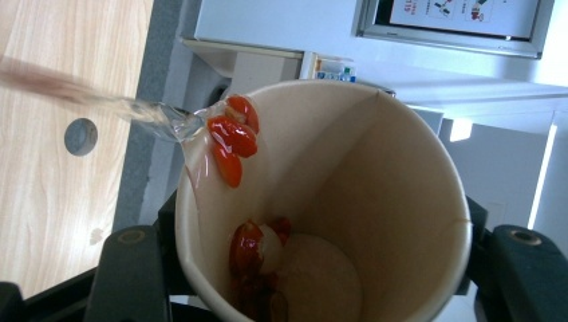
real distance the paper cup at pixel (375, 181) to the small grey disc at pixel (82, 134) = 39.5 centimeters.
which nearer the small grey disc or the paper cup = The paper cup.
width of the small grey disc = 4.0 centimeters.
